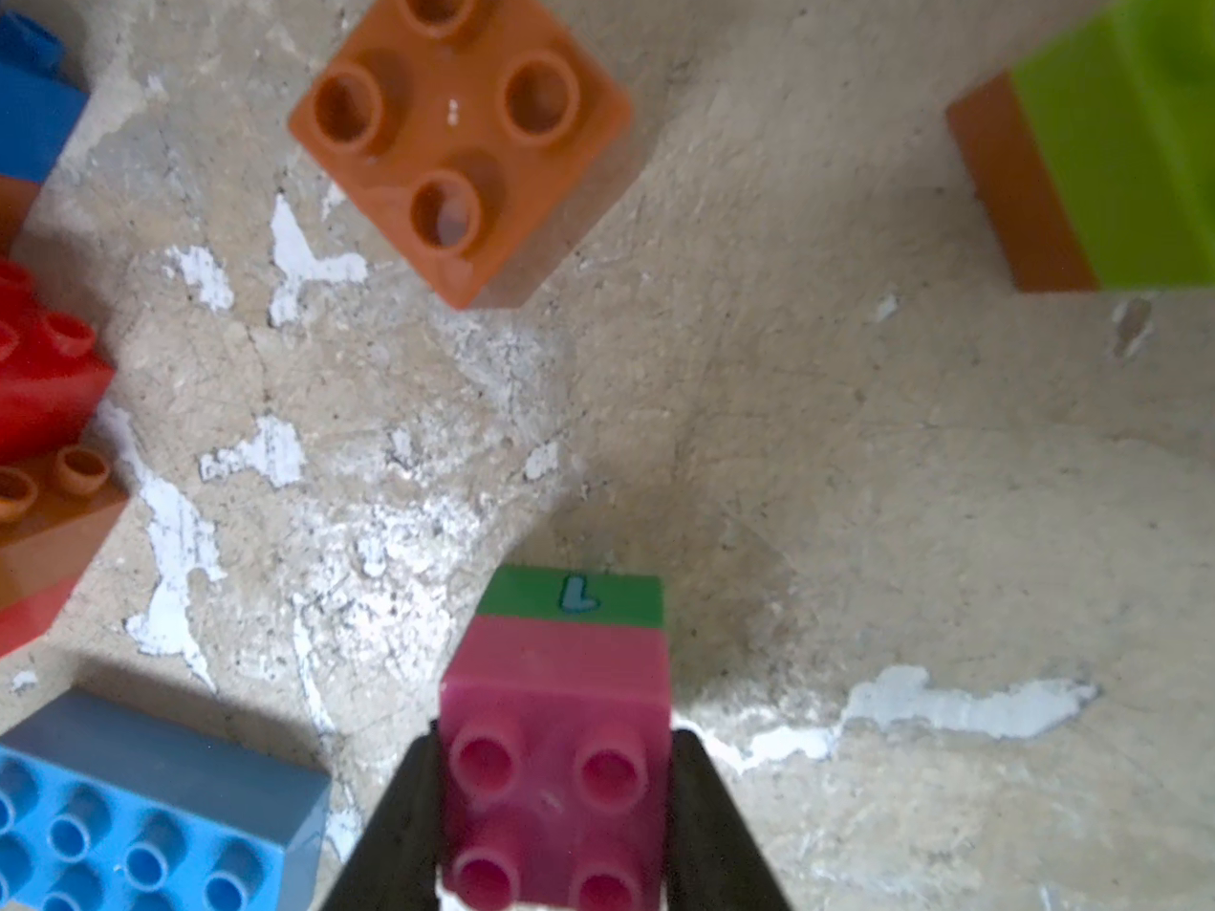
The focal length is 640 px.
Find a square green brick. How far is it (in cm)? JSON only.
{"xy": [553, 595], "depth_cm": 11.3}
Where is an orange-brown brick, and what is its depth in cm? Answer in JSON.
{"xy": [464, 121], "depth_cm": 7.7}
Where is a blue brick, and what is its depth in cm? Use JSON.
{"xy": [151, 834], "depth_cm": 12.0}
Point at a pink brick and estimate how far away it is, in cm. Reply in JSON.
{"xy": [553, 695], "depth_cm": 8.7}
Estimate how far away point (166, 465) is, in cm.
13.3
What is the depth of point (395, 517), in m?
0.128
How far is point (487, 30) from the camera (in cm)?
7.6
